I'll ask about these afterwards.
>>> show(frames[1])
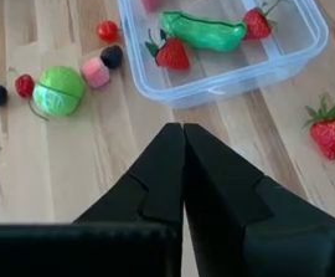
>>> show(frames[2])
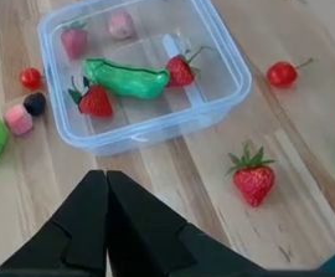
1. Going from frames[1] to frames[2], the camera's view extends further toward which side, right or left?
right
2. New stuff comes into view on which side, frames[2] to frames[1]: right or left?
left
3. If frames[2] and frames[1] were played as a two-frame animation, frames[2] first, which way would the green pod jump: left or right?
right
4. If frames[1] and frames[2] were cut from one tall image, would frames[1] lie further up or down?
down
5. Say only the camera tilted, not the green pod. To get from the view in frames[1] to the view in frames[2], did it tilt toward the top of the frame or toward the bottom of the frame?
toward the top of the frame
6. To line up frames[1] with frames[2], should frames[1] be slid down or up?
down
